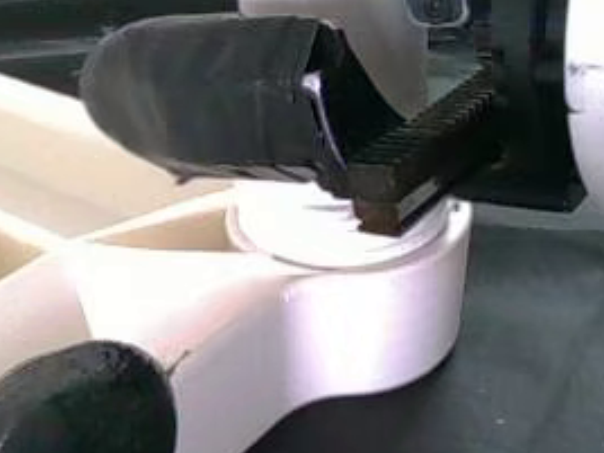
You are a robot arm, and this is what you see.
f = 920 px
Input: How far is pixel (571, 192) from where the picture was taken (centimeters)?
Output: Estimated at 14.6cm.
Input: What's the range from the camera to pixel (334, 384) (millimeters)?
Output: Somewhere near 207mm.
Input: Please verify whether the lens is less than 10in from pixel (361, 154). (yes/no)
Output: Yes
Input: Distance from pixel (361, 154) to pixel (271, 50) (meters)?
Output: They're about 0.021m apart.
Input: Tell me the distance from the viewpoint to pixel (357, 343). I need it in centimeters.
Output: The depth is 19.8cm.
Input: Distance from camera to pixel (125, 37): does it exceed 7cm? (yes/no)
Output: Yes
